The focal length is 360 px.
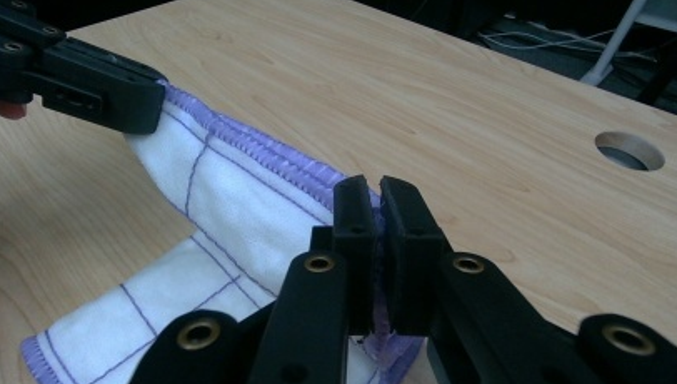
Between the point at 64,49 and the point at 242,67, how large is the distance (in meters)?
0.26

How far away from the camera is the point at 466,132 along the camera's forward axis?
30.8 centimetres

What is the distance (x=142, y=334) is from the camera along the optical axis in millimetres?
183

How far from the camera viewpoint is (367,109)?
328 mm

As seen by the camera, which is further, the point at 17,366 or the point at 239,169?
the point at 17,366

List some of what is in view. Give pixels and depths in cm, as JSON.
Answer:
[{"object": "cloth", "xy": [235, 211], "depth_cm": 11.2}]

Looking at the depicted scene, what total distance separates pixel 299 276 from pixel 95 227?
8.83 inches

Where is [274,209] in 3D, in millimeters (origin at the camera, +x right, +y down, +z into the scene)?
(-18, 5, 104)

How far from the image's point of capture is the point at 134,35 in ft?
1.39

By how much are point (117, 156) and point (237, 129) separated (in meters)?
0.21

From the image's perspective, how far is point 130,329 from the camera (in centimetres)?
18.5

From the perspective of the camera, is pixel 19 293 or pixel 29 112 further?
pixel 29 112

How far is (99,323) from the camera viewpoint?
187mm

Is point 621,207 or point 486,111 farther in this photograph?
point 486,111

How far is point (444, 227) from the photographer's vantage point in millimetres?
238

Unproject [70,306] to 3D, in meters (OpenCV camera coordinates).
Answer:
(-0.146, 0.062, 0.196)

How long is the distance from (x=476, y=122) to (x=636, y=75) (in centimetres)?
177.7

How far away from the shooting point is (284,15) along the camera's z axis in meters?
0.47
